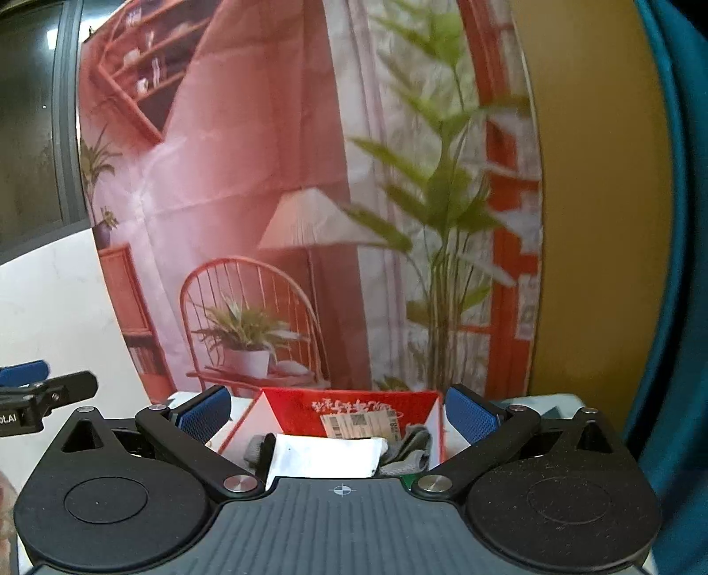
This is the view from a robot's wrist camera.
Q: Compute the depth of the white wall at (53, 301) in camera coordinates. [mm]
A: 936 millimeters
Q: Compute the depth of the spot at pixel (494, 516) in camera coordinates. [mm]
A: 43 millimeters
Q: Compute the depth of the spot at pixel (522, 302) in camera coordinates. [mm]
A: 654 millimeters
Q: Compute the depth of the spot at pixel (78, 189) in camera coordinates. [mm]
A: 1041 millimeters
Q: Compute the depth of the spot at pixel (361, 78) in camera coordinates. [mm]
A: 556 millimeters
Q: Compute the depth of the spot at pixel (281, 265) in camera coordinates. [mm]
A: 765 millimeters
